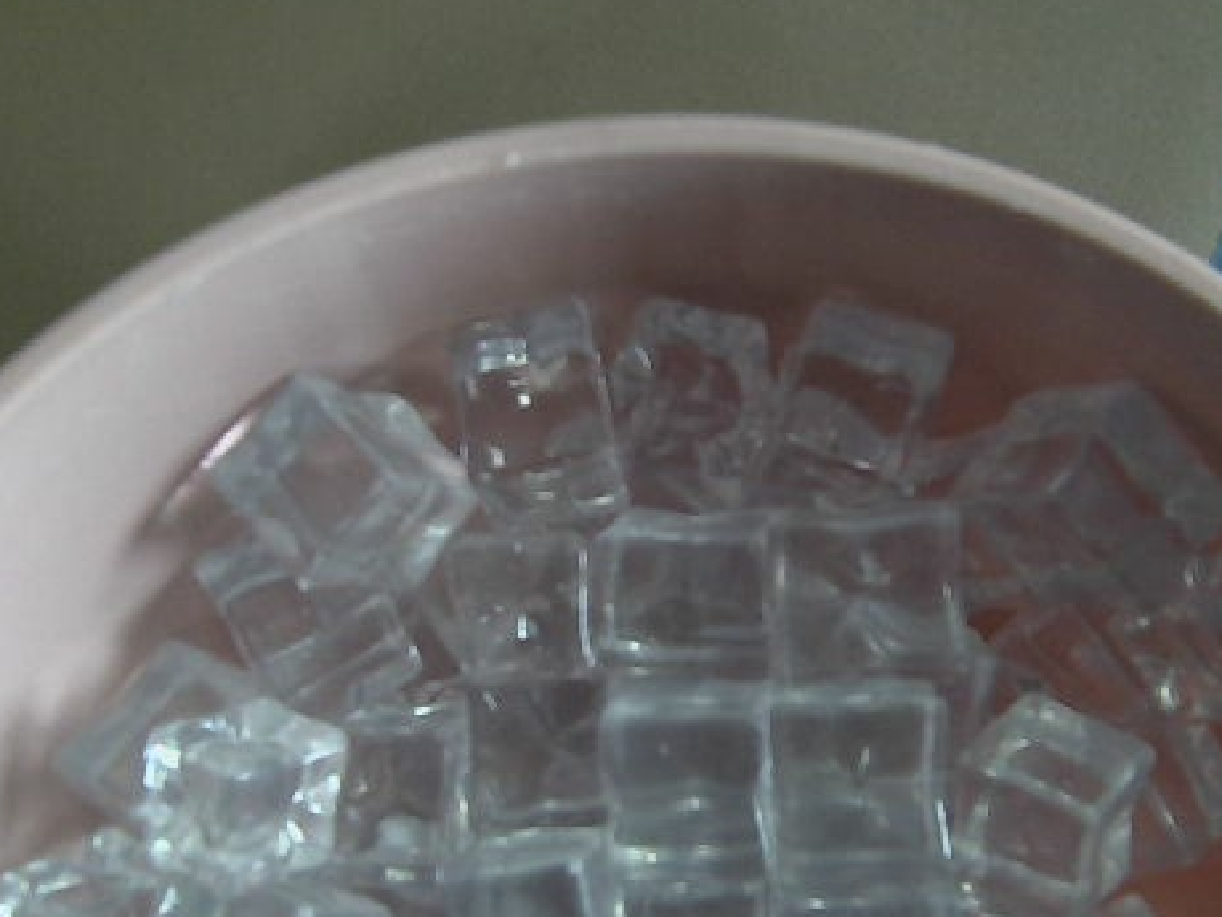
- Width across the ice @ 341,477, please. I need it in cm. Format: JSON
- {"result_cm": 3.0}
